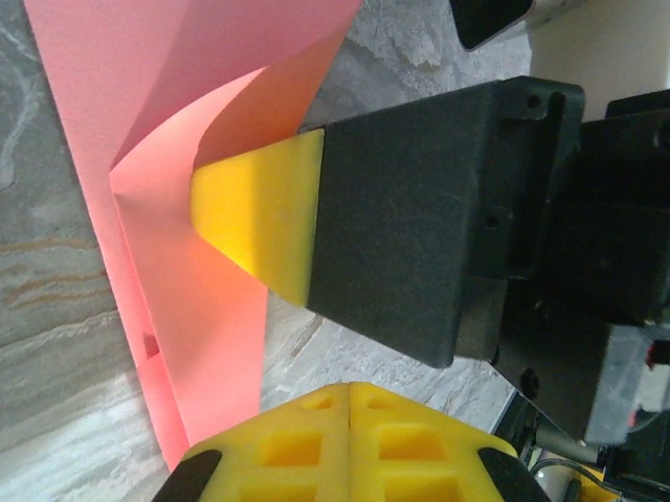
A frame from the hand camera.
depth of pixel (166, 430):
0.11 metres.
pixel (529, 127) camera depth:
0.08 metres.
depth diff pixel (230, 44) - pixel (362, 415):
0.03 metres.
pixel (459, 322) camera range:
0.08 metres.
real distance pixel (474, 251) to pixel (529, 127):
0.03 metres.
pixel (166, 430)–pixel (230, 44) distance:
0.10 metres.
3D distance between pixel (362, 415) and pixel (138, 38):
0.09 metres.
